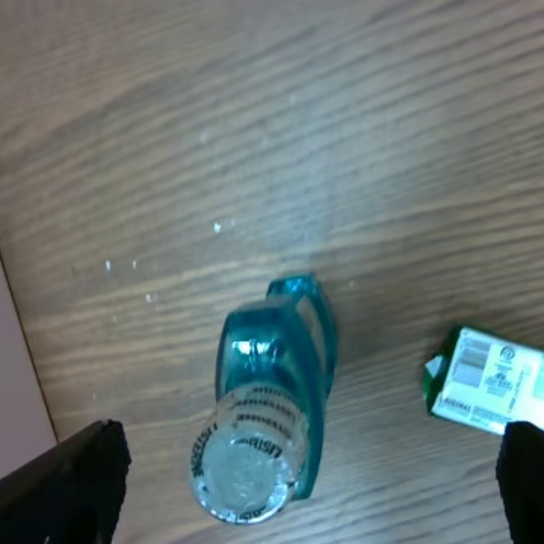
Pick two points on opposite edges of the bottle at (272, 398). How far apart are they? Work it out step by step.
Physical span ≈ 4.0 cm
Edge pixels: (217, 387), (323, 409)
Span in pixels = √((323 − 217)² + (409 − 387)²) = 108 px
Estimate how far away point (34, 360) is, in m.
0.33
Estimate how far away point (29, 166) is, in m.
0.31
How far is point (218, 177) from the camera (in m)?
0.30
